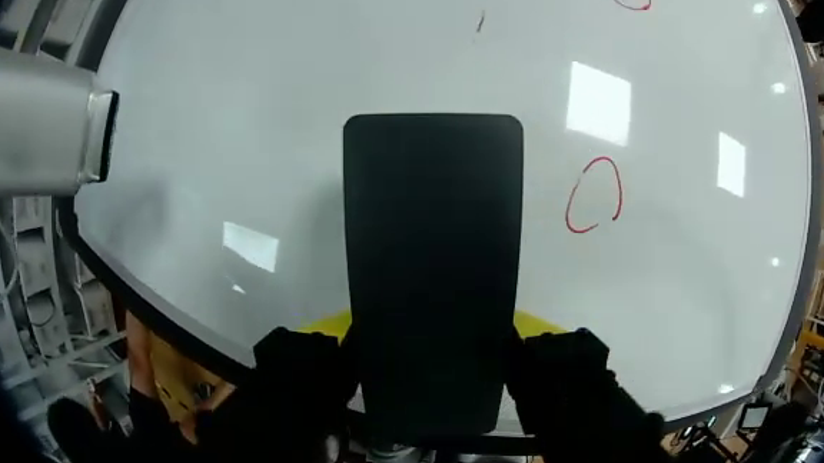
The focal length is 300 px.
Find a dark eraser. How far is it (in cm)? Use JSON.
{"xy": [434, 263], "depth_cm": 8.2}
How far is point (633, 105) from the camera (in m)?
0.14
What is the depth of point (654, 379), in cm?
14.4
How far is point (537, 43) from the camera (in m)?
0.14
